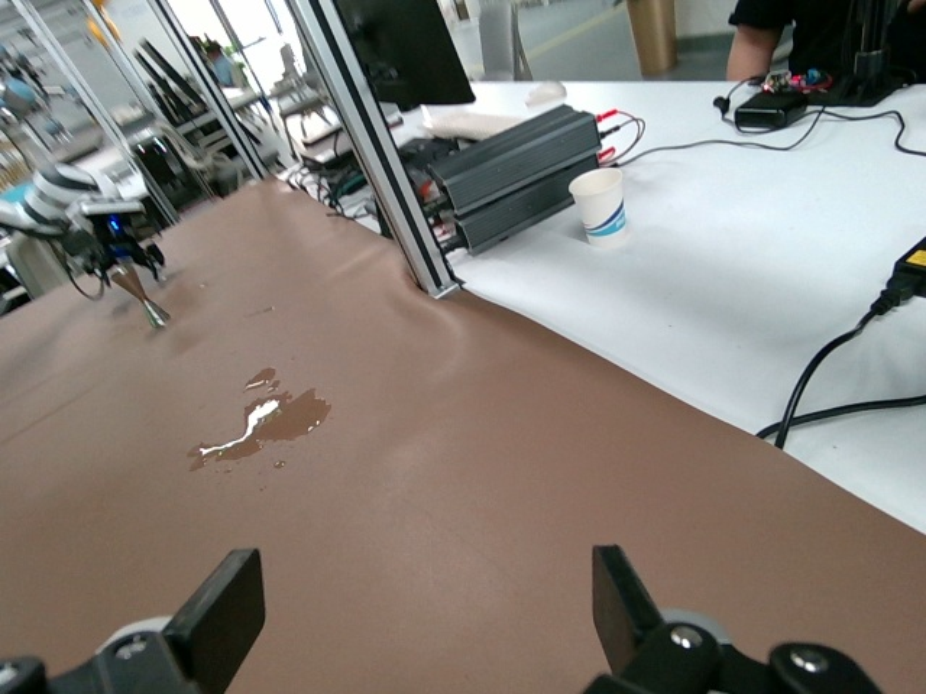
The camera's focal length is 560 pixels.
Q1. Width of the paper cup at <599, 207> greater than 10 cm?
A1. nope

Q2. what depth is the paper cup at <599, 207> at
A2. That's 712 mm.

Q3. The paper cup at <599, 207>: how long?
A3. I'd put the paper cup at <599, 207> at 103 mm.

